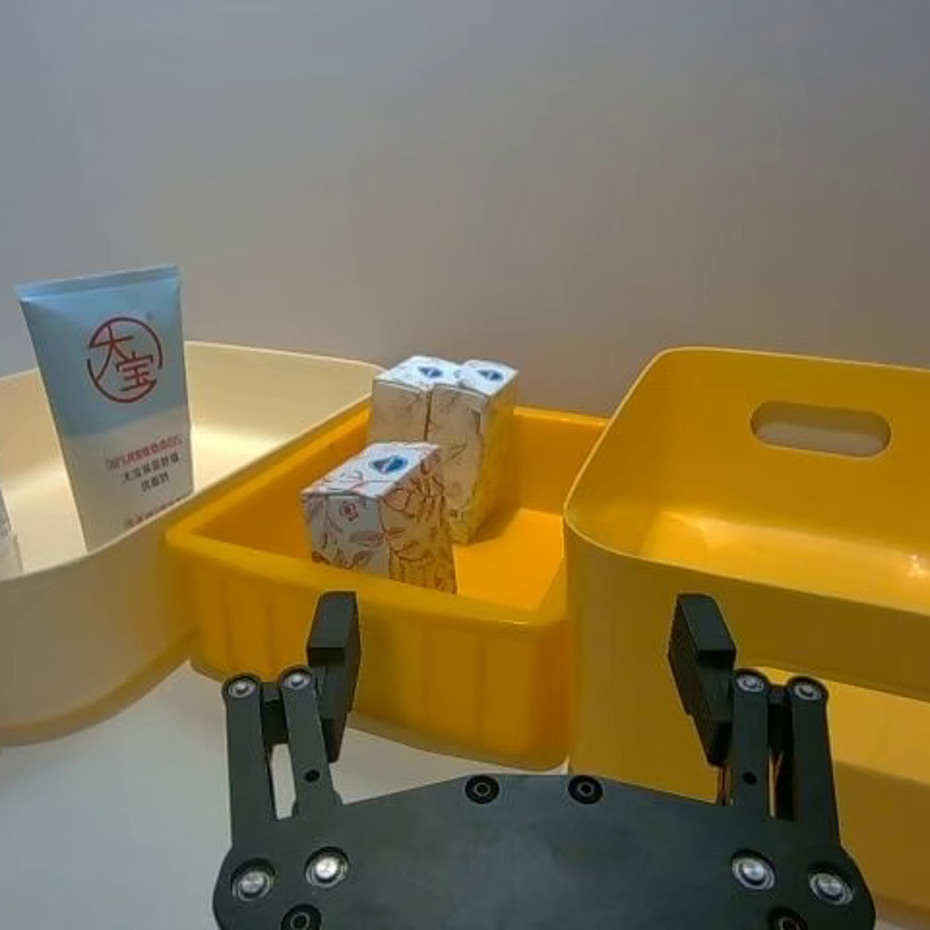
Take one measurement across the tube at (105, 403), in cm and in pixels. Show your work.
Real size ≈ 6.0 cm
Opposite edges: (53, 418), (184, 382)
Apparent size = √((184 − 53)² + (418 − 382)²) = 136 px
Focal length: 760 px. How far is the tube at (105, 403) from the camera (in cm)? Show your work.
Depth = focal length × real size / apparent size = 760 × 6.0 / 136 = 33.5 cm
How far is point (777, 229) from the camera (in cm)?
44.8
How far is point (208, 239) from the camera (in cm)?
59.2
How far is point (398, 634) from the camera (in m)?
0.302
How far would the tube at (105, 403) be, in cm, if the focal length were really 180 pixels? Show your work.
Depth = focal length × real size / apparent size = 180 × 6.0 / 136 = 7.9 cm
